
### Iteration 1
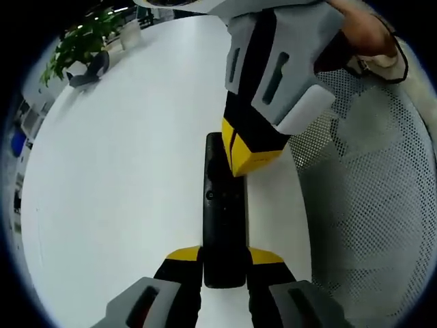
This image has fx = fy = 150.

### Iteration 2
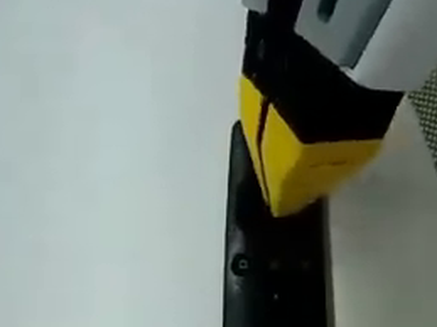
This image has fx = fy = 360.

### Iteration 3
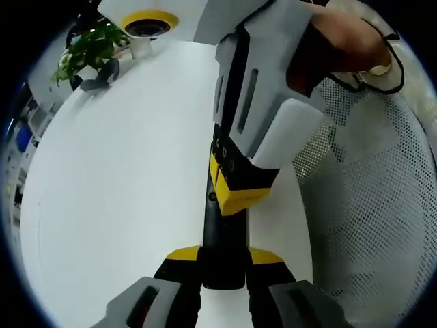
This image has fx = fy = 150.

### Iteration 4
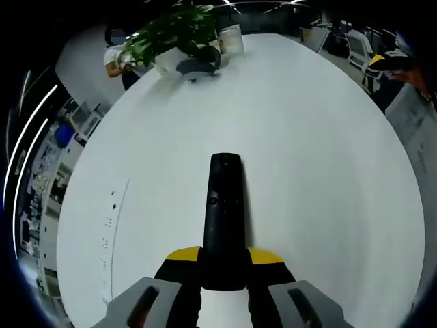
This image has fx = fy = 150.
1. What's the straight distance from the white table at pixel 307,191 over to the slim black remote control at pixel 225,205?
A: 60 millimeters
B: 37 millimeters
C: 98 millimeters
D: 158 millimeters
C
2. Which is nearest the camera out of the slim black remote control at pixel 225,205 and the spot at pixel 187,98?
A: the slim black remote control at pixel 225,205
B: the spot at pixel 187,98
A
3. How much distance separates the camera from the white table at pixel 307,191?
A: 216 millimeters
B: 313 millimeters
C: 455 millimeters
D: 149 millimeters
D
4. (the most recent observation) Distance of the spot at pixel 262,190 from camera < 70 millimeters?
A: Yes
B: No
B
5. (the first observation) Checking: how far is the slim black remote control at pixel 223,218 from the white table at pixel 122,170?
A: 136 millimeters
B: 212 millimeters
A
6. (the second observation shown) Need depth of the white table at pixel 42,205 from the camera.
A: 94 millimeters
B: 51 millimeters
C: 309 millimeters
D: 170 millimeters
D
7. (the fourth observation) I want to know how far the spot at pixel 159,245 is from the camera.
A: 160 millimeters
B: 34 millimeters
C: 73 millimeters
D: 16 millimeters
A
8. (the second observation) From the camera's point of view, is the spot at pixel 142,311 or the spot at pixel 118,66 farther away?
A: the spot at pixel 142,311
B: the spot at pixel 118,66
B
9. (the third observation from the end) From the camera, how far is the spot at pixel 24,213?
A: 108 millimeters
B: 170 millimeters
B
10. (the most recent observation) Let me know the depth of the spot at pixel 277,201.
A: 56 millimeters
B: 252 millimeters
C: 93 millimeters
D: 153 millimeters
D
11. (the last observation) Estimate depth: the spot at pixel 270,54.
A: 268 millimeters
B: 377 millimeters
B
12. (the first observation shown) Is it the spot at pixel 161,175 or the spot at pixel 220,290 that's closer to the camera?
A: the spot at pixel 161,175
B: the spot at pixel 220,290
B
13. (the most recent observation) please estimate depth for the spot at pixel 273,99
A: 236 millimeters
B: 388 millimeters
A
